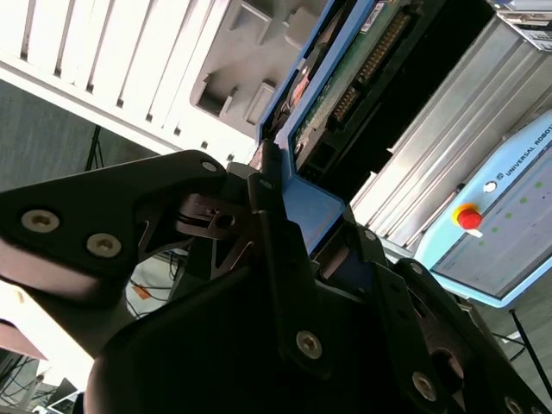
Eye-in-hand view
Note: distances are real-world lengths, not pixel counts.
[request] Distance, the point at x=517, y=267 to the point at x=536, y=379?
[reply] Around 1744mm, point to point.
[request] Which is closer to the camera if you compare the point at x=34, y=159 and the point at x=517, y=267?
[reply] The nearer one is the point at x=517, y=267.
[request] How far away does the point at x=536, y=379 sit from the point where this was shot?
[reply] Depth: 1756mm.
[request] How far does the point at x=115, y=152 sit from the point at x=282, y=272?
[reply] The distance is about 1415mm.
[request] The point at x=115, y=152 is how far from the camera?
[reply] It's roughly 1332mm from the lens.
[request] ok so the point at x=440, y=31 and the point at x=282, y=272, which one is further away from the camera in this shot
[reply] The point at x=440, y=31 is further away.
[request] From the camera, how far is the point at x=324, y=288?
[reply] That's 96mm.
